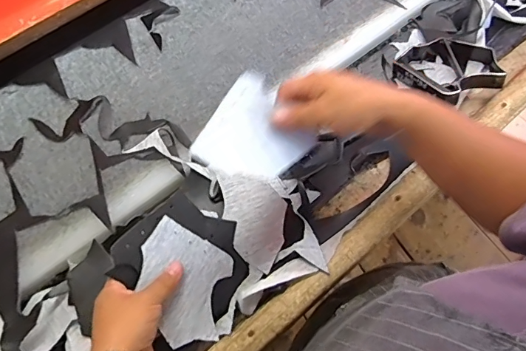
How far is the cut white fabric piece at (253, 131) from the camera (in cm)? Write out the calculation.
Edges: (264, 78), (190, 153)
Actual size ≈ 10.5 cm
Size in pixels = √((264 − 190)² + (153 − 78)²) = 105 px
Focal length ≈ 410 px
Depth = focal length × actual size / size in pixels = 410 × 10.5 / 105 = 41.0 cm
